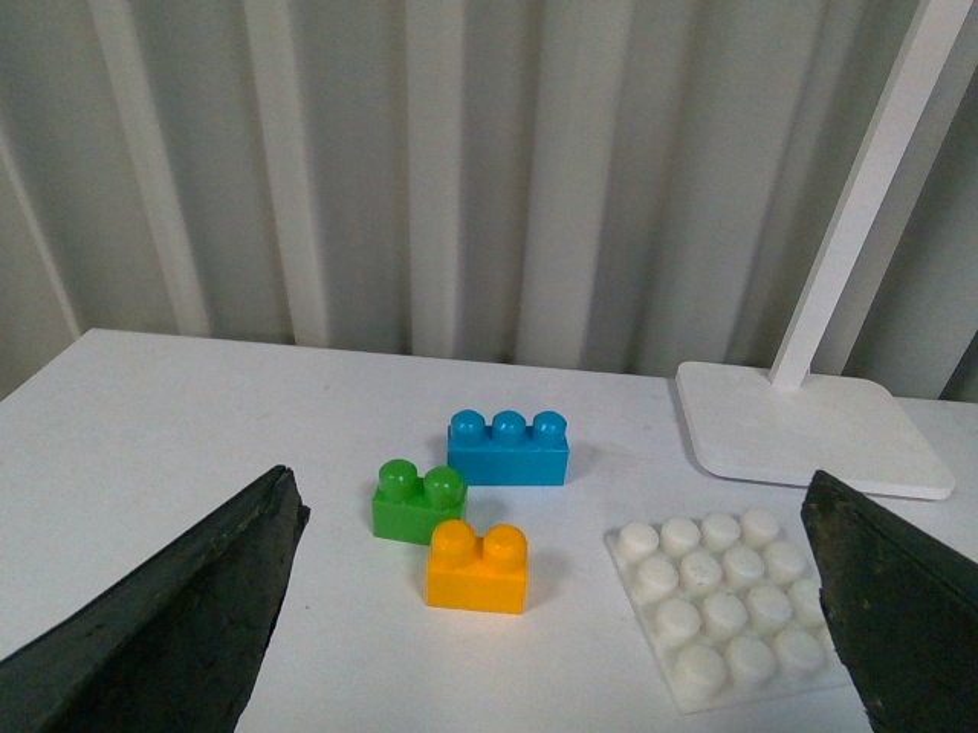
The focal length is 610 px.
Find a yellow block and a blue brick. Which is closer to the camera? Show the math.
Yellow block: pixel (477, 573), depth ≈ 38.5 cm
Blue brick: pixel (508, 451), depth ≈ 48.4 cm
Comparison: 38.5 < 48.4
Closer to the camera: yellow block
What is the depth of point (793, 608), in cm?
40.0
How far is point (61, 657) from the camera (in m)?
0.06
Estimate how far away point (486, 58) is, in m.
0.55
